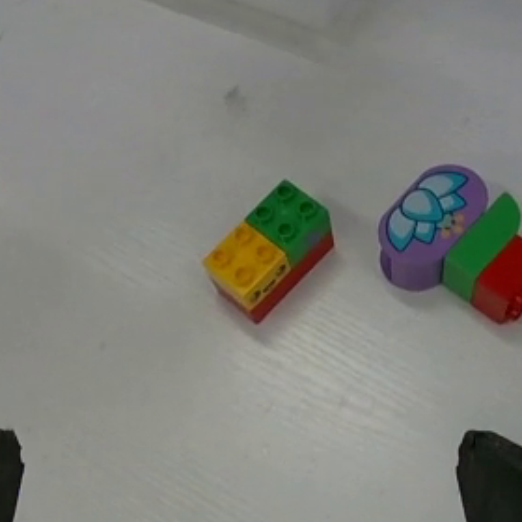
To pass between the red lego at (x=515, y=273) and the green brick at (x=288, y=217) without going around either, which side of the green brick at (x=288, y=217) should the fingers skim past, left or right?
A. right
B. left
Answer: A
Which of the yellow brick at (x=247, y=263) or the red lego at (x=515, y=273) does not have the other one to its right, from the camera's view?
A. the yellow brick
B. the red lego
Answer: B
